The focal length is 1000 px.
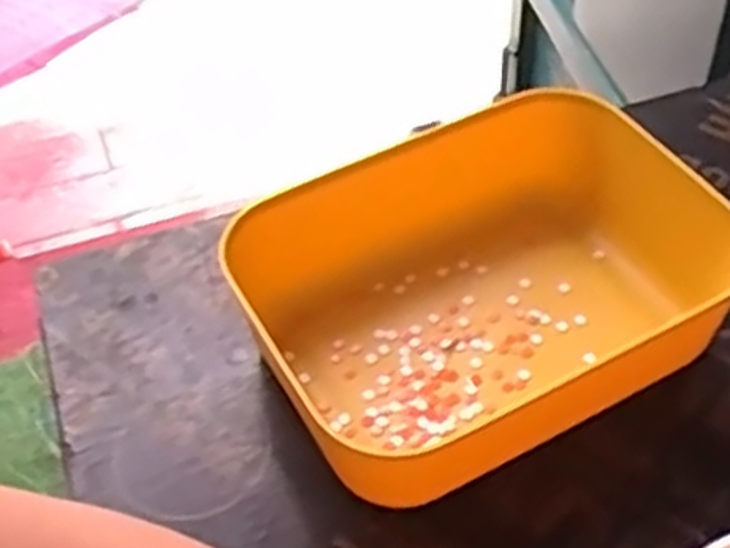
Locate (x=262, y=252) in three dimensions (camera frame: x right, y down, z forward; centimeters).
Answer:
(-4.4, -0.9, 42.9)

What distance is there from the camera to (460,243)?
0.470 m

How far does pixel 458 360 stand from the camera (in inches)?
16.90

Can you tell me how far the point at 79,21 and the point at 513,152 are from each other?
50.65 inches

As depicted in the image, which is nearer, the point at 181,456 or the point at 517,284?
the point at 181,456

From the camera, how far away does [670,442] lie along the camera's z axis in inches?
15.79

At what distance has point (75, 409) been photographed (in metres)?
0.427

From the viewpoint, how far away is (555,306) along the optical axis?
44.6 cm

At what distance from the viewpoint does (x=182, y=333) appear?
448 mm

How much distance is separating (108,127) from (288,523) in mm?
2131

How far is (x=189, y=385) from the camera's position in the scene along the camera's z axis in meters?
0.429

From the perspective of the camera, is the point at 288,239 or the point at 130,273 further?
the point at 130,273

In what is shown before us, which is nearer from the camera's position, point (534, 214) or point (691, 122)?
point (534, 214)

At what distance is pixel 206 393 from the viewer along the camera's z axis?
426 mm

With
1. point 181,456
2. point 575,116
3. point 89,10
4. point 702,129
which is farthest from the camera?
point 89,10

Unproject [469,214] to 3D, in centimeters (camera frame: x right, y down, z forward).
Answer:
(4.9, -2.8, 47.0)

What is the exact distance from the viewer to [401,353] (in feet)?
1.418

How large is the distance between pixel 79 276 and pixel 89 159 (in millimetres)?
1876

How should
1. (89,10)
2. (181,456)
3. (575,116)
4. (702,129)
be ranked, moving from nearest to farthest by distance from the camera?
1. (181,456)
2. (575,116)
3. (702,129)
4. (89,10)

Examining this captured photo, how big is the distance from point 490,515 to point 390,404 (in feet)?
0.208

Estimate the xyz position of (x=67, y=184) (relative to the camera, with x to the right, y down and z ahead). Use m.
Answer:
(-0.660, -0.198, 2.223)

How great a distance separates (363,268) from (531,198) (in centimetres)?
8.6

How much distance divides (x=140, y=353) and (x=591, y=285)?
0.204 metres
